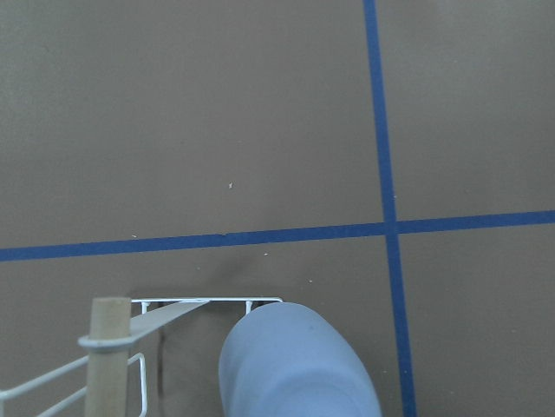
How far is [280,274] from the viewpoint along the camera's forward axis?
0.318 meters

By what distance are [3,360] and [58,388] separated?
0.164ft

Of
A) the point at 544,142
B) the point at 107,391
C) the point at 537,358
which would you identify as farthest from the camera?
the point at 544,142

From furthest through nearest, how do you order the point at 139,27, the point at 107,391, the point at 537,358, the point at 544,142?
the point at 139,27
the point at 544,142
the point at 537,358
the point at 107,391

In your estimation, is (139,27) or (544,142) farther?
(139,27)

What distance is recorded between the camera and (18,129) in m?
0.339

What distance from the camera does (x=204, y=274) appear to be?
1.047 ft

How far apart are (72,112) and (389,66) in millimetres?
270

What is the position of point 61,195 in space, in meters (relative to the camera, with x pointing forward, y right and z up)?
(0.330, -0.178, 0.012)

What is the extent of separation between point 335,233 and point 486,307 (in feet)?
0.424

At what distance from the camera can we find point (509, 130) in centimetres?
32.8

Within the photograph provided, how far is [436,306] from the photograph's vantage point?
31.1cm

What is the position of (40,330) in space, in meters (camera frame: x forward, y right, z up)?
(0.316, -0.187, -0.095)

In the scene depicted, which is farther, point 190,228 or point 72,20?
point 72,20

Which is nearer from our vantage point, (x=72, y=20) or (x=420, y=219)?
(x=420, y=219)

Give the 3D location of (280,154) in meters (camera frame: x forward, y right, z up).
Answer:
(0.330, 0.002, 0.046)

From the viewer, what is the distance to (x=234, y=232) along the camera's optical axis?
0.323m

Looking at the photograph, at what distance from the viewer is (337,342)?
210mm

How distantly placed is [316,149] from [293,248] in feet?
0.273

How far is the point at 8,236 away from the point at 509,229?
403 mm

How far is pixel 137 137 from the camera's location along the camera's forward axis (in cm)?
33.5

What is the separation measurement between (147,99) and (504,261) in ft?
1.041

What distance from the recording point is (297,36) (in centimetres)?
34.4
